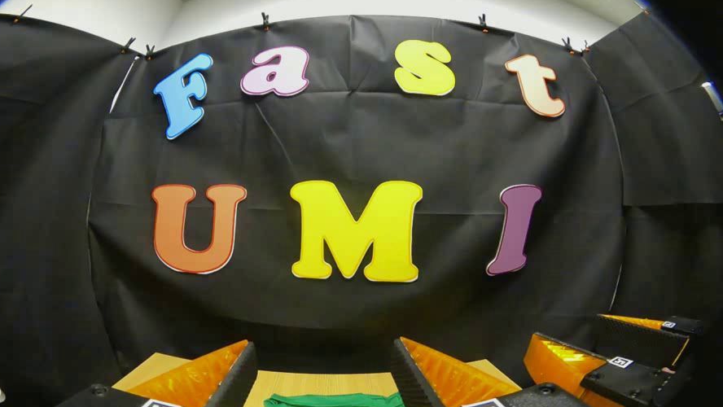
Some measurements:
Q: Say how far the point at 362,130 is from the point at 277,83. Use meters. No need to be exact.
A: approximately 0.33 meters
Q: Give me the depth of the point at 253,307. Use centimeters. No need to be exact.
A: approximately 62 centimeters
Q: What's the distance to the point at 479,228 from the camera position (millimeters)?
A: approximately 703 millimeters
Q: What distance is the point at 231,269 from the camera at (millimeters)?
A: approximately 632 millimeters
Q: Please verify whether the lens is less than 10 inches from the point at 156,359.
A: no
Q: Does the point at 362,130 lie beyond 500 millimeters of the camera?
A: yes
